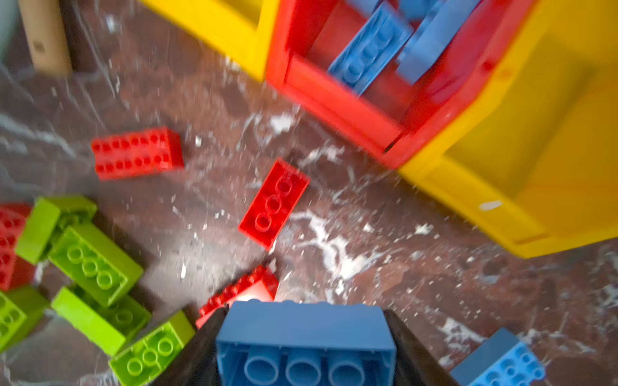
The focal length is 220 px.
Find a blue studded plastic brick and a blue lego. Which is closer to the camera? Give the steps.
Blue studded plastic brick: pixel (357, 351), depth ≈ 7.3 cm
Blue lego: pixel (385, 32), depth ≈ 16.6 cm
Depths: 7.3 < 16.6
Closer: blue studded plastic brick
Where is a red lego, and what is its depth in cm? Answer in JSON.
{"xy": [132, 154], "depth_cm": 18.1}
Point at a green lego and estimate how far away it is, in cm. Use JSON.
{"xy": [140, 363], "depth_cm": 18.7}
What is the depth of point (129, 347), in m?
0.186
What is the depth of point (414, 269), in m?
0.202
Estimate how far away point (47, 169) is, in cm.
20.2
